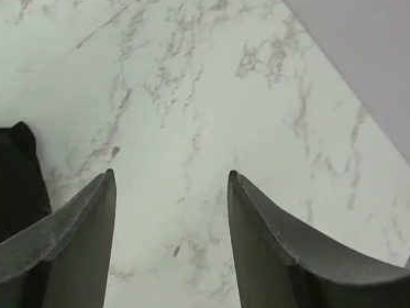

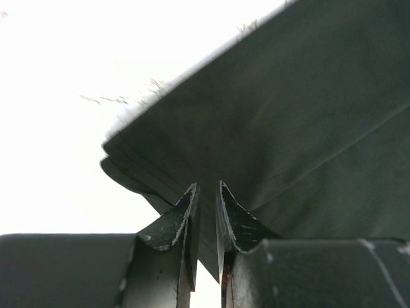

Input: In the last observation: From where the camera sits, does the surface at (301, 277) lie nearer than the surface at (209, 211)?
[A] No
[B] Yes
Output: [B] Yes
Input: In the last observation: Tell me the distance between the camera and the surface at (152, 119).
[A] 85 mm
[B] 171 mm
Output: [B] 171 mm
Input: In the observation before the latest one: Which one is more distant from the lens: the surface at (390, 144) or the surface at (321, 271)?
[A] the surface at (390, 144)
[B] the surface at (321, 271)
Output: [A] the surface at (390, 144)
